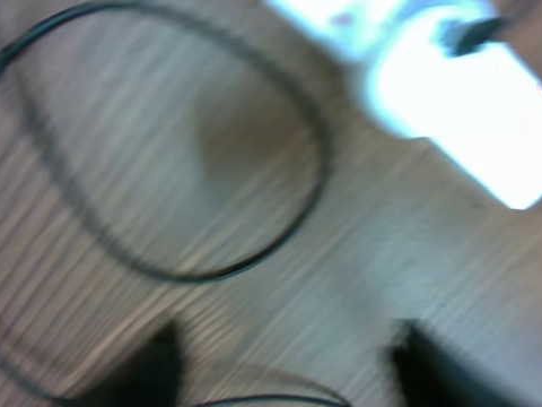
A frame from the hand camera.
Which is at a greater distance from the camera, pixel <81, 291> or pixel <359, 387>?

pixel <359, 387>

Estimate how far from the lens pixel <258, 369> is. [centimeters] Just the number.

27.9

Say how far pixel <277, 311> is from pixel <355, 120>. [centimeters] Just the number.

14.4

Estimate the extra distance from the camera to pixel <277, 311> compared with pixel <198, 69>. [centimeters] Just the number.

5.3

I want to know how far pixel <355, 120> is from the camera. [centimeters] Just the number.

22.8

